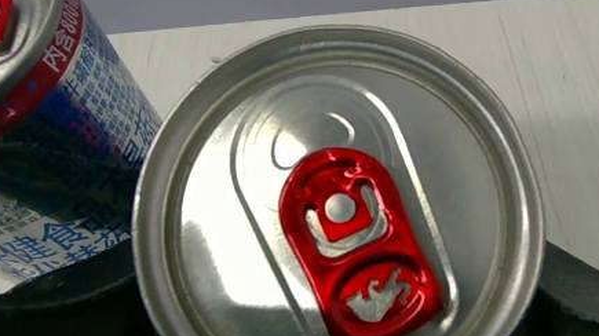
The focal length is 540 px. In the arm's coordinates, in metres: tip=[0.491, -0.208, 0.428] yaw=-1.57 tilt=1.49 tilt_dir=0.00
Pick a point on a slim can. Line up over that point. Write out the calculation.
Slim can: pixel (339, 226)
Spot straight below the gripper: (359, 268)
Gap right in the image ≈ 0.002 m
Gap up in the image ≈ -0.039 m, after correcting for the viewing angle (in raw pixels, the point is above the landing spot)
Image right, in the arm's axes = (cos(yaw), sin(yaw)) = (cos(-1.57), sin(-1.57)) = (0.001, -1.000)
Image up, in the arm's axes = (-sin(yaw), cos(yaw)) = (1.000, 0.001)
Move = gap right × image right + gap up × image up = 0.002 × (0.001, -1.000) + (-0.039) × (1.000, 0.001) = (-0.039, -0.002) m
Goal = tip + move = (0.491, -0.208) + (-0.039, -0.002) = (0.452, -0.210) m
Distance to move = √((-0.039)² + (-0.002)²) = 0.039 m
Lined up to begin with (within 0.02 m)? 0.039 ≥ 0.02, so no
